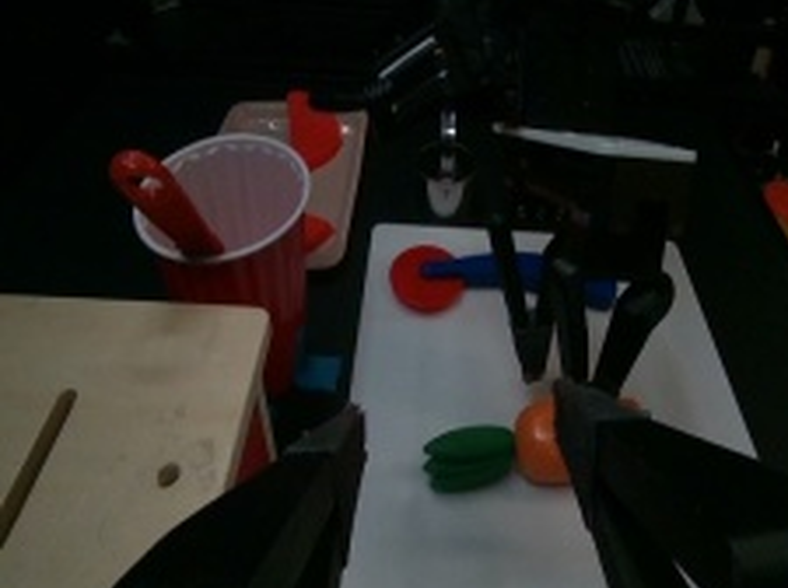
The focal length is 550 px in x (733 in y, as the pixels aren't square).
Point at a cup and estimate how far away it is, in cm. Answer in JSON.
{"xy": [250, 190], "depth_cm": 37.8}
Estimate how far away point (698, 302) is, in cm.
48.0
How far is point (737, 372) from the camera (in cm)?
43.3
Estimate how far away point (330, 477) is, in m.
0.113
